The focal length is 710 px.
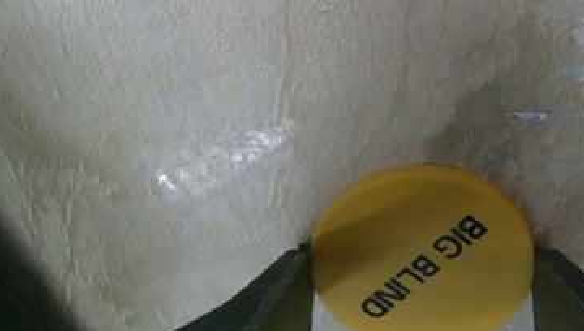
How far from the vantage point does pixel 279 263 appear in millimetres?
137

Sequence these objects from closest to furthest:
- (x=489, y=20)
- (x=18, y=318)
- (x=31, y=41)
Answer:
(x=489, y=20) → (x=31, y=41) → (x=18, y=318)

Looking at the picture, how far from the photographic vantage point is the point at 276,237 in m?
0.157

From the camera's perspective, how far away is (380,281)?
0.502 feet

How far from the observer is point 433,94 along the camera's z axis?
0.132m

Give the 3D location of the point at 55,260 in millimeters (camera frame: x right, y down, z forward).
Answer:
(-50, 20, 171)

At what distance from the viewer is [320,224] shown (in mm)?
149

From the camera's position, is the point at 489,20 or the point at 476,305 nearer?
the point at 489,20

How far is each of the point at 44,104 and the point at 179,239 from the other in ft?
0.128

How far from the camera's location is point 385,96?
0.135 meters

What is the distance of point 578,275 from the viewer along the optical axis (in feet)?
0.381

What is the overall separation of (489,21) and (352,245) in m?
0.055

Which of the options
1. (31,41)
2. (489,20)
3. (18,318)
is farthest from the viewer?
(18,318)

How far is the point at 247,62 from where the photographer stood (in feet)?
0.448

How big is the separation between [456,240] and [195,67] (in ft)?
0.205

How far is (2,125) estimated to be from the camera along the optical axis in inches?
6.08

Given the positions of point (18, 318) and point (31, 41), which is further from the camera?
point (18, 318)

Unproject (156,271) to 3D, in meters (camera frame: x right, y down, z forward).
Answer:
(-0.029, 0.023, 0.168)

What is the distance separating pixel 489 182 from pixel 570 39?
34mm

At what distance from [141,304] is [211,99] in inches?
2.24

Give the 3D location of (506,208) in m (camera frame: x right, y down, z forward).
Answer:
(0.043, 0.009, 0.138)

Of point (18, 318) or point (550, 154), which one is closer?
point (550, 154)
